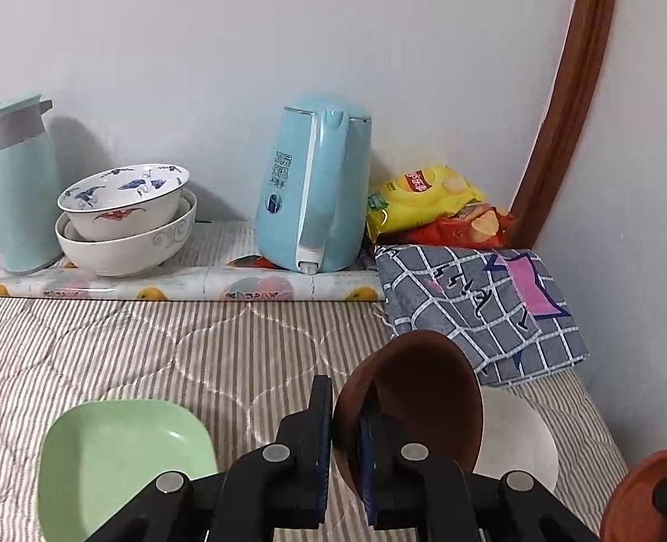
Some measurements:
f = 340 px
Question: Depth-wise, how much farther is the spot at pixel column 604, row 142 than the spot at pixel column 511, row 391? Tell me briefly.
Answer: That's about 3.3 inches.

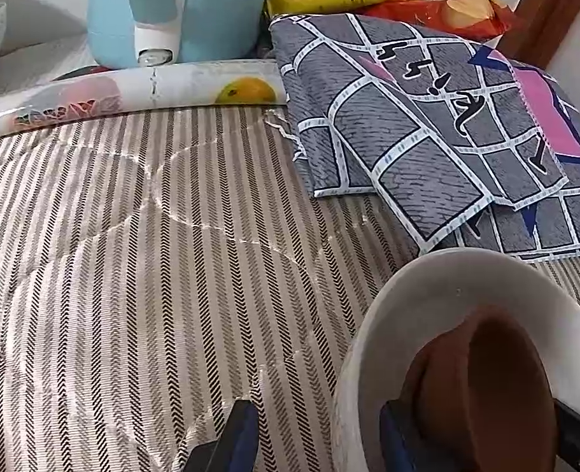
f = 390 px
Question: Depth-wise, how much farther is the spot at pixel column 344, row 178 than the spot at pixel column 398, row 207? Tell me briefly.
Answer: That's about 1.5 inches.

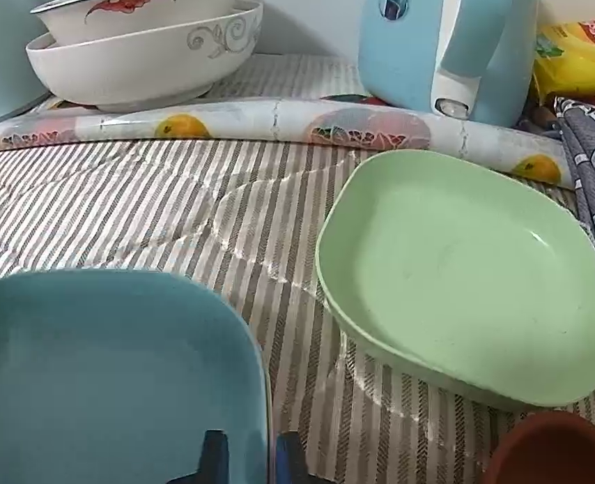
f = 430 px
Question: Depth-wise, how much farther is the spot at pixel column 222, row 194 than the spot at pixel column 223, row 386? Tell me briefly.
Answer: That's about 4.4 inches.

